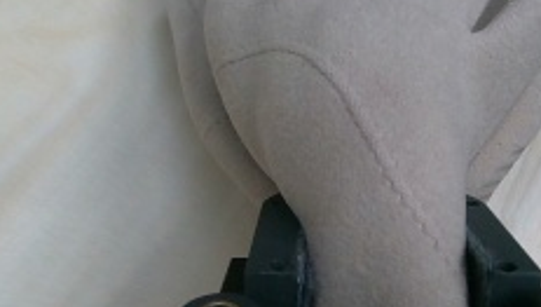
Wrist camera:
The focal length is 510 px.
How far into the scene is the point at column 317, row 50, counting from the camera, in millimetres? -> It's about 101 mm away.
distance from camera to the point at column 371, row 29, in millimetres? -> Roughly 105 mm from the viewpoint.
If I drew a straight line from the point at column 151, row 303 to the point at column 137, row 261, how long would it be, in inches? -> Approximately 0.5 in.
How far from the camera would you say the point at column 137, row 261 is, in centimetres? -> Somewhere near 14.3 cm.
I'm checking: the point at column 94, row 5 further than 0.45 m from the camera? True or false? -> false
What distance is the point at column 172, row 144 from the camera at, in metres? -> The point at column 172, row 144 sits about 0.161 m away.
